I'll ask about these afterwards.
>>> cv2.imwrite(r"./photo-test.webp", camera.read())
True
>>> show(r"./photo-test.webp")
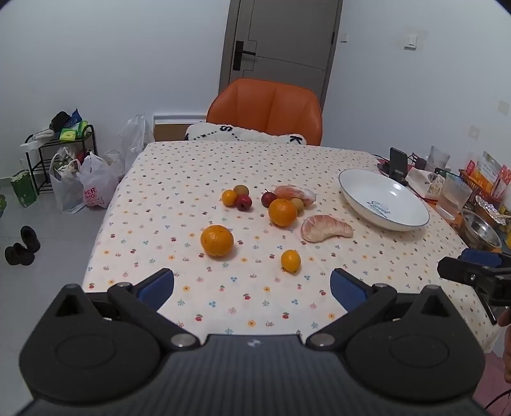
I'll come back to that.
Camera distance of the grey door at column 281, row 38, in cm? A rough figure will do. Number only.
143

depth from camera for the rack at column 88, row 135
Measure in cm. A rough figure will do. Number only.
139

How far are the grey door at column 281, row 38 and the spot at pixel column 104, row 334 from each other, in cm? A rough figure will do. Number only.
194

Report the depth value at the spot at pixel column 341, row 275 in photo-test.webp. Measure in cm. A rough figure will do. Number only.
12

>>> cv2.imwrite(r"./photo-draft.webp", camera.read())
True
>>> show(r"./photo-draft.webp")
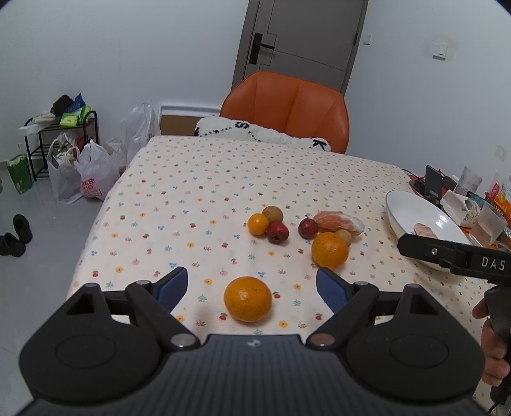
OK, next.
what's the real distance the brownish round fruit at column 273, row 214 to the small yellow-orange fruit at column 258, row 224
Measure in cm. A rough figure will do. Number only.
3

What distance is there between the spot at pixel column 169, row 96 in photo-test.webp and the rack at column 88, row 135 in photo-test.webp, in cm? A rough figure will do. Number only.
68

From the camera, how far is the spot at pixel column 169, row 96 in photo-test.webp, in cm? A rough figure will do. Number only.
153

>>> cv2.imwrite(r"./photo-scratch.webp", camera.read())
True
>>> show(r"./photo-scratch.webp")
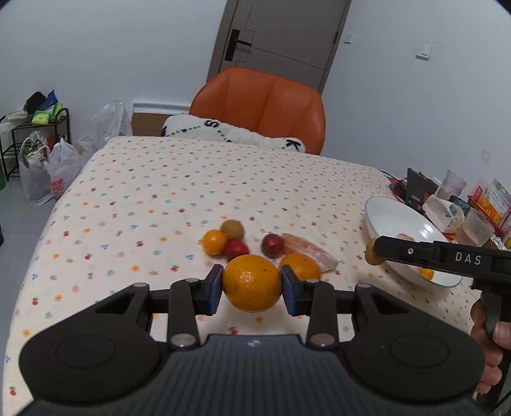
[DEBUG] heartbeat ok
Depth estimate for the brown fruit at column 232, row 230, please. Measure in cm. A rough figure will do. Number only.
24

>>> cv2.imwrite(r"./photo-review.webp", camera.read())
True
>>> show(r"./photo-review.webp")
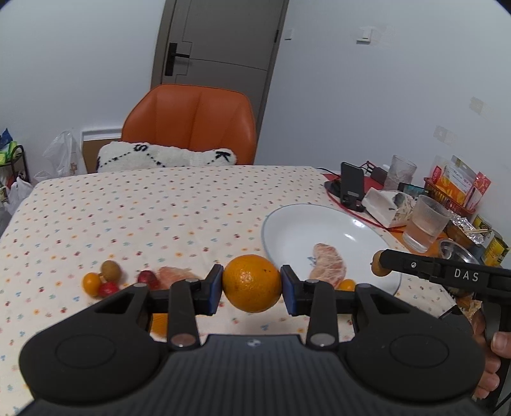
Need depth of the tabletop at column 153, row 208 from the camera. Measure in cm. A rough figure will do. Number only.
36

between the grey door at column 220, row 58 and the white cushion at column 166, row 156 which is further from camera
grey door

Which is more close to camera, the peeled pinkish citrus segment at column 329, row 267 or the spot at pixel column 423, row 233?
peeled pinkish citrus segment at column 329, row 267

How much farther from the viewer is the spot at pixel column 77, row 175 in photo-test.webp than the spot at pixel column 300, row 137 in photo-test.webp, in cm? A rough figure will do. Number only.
31

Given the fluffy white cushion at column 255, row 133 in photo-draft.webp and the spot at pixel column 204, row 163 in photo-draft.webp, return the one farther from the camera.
fluffy white cushion at column 255, row 133 in photo-draft.webp

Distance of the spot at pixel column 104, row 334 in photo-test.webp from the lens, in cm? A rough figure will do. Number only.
5

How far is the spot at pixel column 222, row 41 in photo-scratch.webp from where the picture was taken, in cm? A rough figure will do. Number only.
126

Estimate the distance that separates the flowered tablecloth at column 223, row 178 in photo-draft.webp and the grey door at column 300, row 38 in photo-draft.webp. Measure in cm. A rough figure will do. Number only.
157

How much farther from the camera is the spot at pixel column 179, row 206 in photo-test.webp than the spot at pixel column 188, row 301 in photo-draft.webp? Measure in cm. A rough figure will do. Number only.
17

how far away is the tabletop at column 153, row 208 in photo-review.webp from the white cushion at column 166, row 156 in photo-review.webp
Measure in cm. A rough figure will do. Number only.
40

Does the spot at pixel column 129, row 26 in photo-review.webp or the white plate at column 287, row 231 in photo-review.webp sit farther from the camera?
spot at pixel column 129, row 26 in photo-review.webp

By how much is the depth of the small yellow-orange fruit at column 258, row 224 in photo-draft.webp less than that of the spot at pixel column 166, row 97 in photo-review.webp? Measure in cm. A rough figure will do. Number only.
46

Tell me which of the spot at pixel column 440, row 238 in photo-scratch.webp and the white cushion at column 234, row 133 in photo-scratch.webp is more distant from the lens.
white cushion at column 234, row 133 in photo-scratch.webp

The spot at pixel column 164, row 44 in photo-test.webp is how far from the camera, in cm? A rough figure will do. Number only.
128

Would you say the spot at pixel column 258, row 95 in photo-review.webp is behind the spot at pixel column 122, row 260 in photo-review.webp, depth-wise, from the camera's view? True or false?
True

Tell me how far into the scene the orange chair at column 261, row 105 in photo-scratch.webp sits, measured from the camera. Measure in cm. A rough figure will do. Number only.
80

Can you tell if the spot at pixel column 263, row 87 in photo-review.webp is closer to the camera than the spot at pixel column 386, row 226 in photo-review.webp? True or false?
False

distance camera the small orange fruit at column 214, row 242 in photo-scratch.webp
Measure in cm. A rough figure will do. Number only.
23

